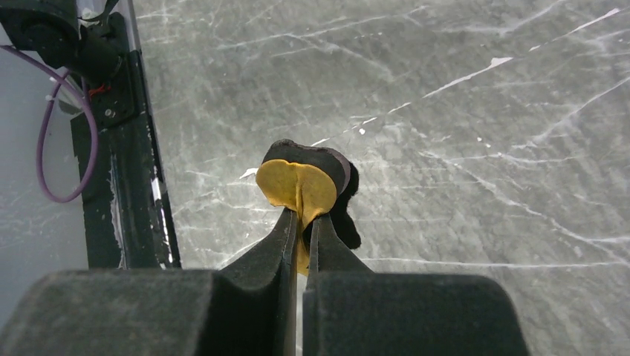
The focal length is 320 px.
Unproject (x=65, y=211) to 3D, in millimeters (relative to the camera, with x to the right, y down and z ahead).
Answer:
(-353, 48, 440)

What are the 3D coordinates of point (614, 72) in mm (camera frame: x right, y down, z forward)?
(288, -102, 313)

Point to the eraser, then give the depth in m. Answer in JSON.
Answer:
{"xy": [297, 185], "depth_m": 0.124}

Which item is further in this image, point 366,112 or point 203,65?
point 203,65

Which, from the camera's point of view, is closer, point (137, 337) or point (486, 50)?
point (137, 337)

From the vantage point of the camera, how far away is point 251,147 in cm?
39.5

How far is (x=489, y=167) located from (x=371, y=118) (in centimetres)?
13.3

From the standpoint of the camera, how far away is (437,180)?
329mm

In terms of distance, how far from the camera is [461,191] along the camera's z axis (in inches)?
12.63

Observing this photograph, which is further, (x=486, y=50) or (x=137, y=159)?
(x=137, y=159)

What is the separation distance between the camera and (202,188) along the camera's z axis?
1.307 ft

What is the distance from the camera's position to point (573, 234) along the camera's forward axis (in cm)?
28.8

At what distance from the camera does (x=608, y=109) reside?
0.31 m

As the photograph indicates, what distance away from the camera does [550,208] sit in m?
0.30

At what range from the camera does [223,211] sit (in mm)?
383

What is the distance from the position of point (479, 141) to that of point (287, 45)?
0.865 ft

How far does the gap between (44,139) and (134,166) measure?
0.18 m
